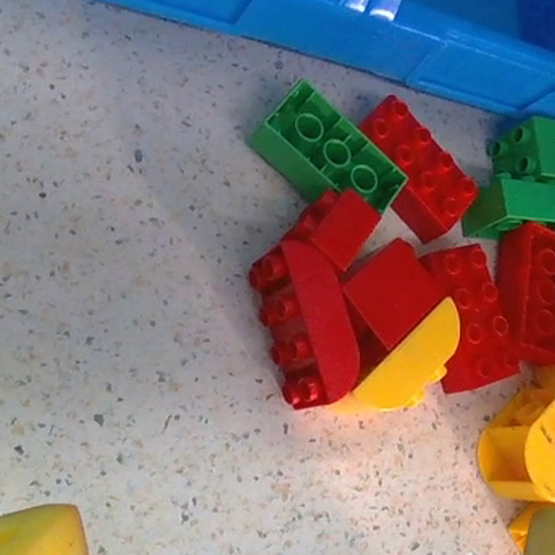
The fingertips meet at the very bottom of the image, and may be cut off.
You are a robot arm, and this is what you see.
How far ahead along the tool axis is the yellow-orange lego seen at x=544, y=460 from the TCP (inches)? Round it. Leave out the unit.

6

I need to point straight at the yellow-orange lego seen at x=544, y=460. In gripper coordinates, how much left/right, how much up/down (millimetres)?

right 102 / down 105

